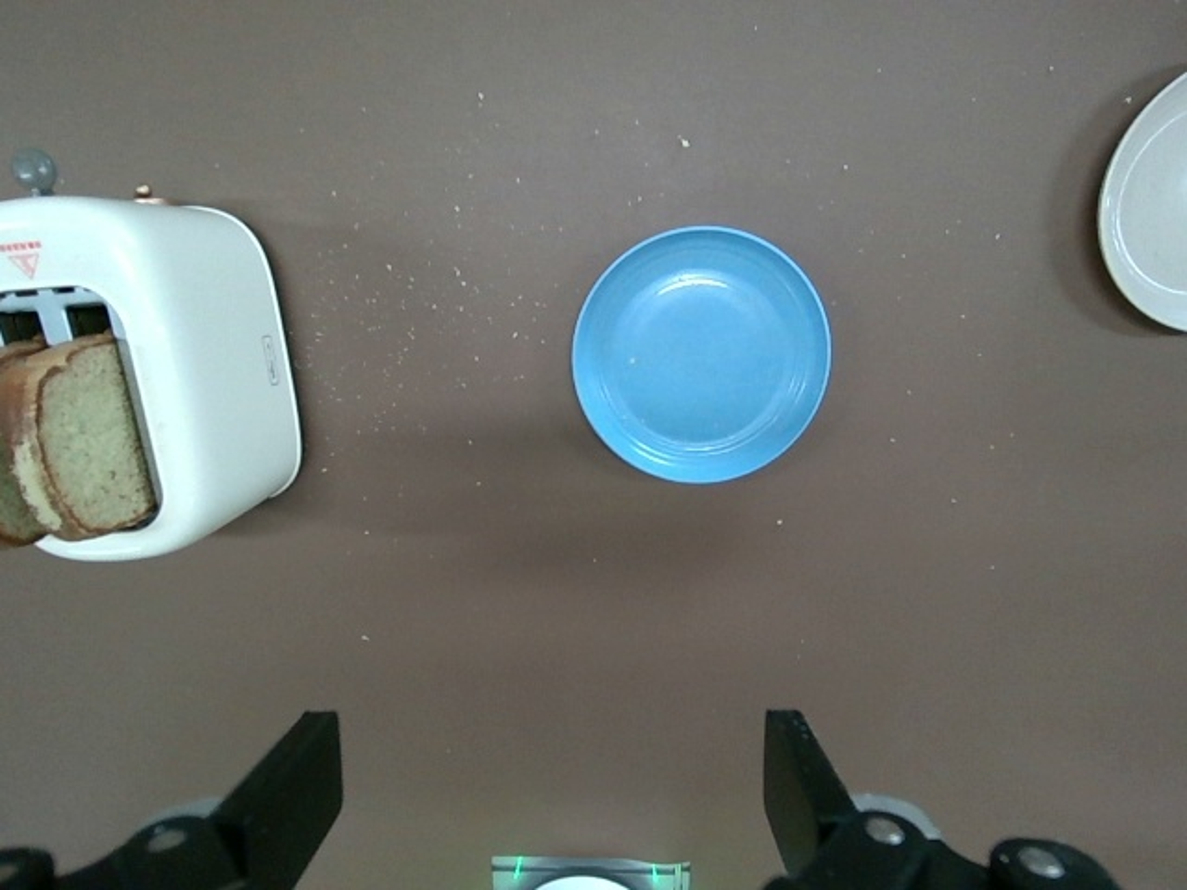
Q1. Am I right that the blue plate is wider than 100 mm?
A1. Yes.

